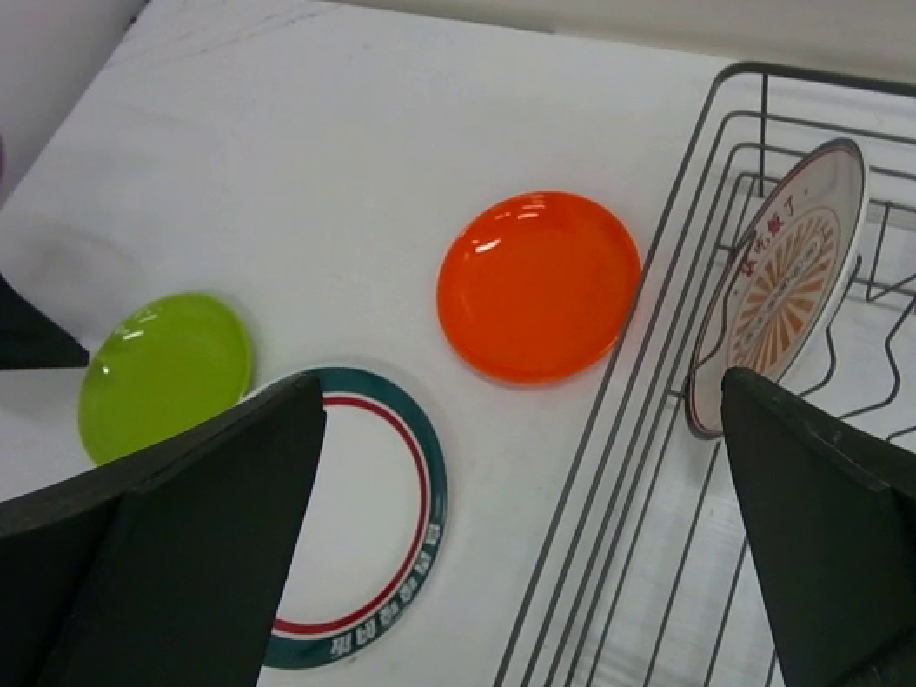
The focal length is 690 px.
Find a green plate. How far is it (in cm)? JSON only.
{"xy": [172, 366], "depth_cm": 54.6}
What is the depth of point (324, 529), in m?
0.467
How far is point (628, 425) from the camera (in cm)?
45.8
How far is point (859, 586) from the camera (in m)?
0.084
